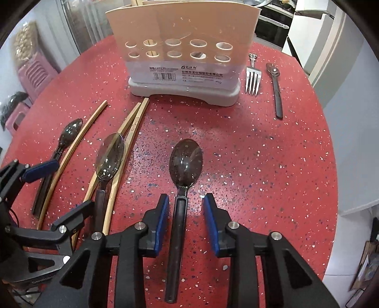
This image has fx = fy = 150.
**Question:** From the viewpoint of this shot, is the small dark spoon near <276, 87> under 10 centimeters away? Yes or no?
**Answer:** no

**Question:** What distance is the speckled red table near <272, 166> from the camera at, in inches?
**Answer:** roughly 5.6 inches

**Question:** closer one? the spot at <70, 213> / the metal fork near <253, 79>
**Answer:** the spot at <70, 213>

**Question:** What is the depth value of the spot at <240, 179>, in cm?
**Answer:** roughly 13.6 centimeters

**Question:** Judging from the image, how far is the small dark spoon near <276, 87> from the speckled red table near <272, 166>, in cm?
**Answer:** roughly 15.1 centimeters

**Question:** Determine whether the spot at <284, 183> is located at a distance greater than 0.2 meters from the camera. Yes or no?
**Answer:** no

